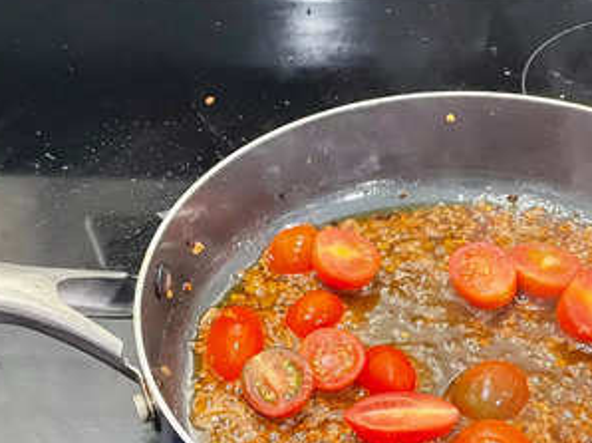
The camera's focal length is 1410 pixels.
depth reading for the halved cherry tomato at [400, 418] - 55 cm
